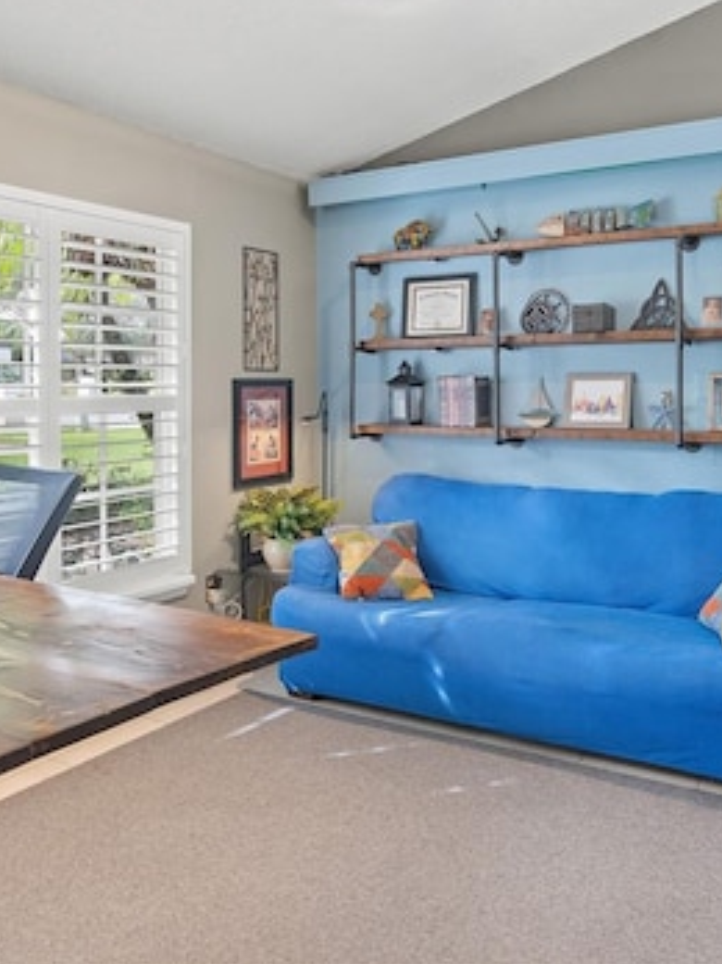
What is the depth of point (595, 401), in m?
4.027
